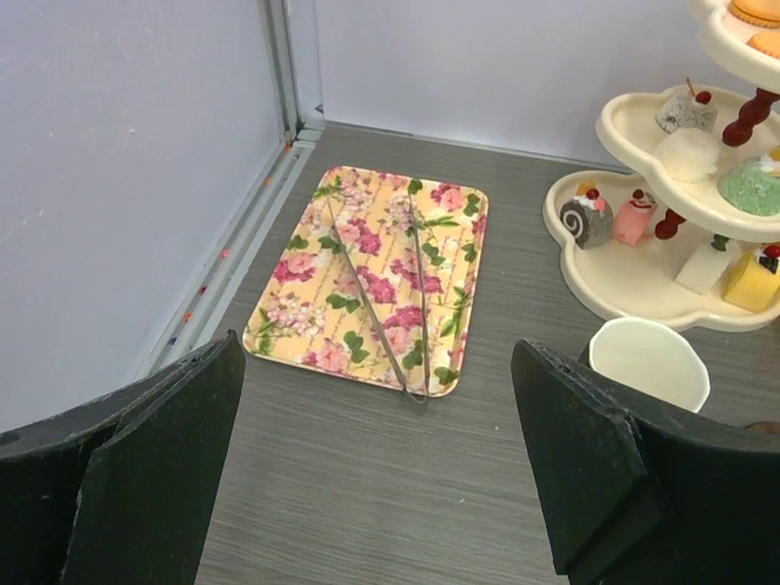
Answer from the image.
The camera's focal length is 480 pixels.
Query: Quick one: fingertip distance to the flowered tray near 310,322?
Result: About 35cm
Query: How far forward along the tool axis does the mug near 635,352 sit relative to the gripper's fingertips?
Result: About 12cm
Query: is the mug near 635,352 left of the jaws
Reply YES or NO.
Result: NO
